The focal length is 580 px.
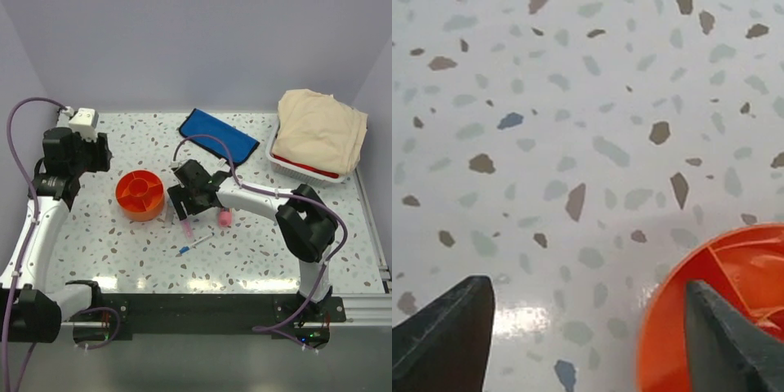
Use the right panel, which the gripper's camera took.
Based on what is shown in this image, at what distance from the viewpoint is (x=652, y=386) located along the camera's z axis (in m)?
0.288

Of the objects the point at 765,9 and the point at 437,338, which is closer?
the point at 437,338

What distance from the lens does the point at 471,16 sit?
1.492ft

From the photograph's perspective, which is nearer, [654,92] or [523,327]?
[523,327]

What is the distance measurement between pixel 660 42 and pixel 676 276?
219mm

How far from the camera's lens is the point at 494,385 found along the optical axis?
376mm

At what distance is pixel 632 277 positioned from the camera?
0.392 meters

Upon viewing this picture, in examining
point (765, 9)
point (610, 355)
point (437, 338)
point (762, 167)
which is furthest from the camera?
point (765, 9)

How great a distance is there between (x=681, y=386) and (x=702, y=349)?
0.621 feet

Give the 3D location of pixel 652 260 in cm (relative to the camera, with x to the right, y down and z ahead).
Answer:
(4.5, 4.5, 39.5)

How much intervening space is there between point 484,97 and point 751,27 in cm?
21.4

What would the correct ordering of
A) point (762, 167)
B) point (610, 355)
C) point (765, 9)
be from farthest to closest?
1. point (765, 9)
2. point (762, 167)
3. point (610, 355)

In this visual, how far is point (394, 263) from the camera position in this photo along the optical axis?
0.401m

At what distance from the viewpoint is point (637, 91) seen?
0.432 m

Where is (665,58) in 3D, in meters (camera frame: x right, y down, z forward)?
(0.059, -0.105, 0.439)

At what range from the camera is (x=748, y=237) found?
310 millimetres

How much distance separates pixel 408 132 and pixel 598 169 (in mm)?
142

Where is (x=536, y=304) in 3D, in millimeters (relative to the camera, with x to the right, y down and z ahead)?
(-34, 72, 390)

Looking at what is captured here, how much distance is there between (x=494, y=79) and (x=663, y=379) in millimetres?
257

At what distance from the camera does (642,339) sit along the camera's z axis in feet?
0.936

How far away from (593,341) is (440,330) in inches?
11.28

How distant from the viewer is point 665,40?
0.443 meters

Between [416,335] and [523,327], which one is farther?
[523,327]
